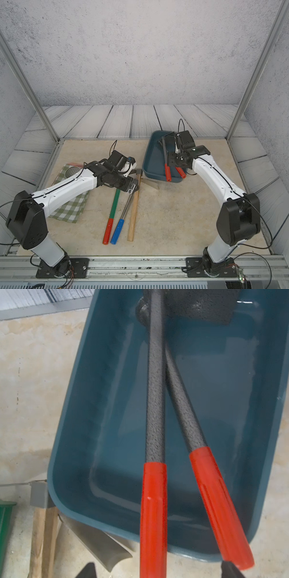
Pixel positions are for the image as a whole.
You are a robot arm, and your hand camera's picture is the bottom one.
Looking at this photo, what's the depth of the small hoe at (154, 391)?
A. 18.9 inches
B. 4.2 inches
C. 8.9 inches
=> C.
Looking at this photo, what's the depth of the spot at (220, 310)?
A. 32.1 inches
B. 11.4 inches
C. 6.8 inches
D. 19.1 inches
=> B.
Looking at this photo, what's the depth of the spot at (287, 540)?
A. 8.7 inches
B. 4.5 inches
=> A.
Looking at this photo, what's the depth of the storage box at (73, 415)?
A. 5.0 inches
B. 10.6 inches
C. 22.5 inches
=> B.
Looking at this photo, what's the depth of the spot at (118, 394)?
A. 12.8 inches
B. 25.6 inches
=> A.
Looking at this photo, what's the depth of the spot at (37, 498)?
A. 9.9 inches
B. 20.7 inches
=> A.
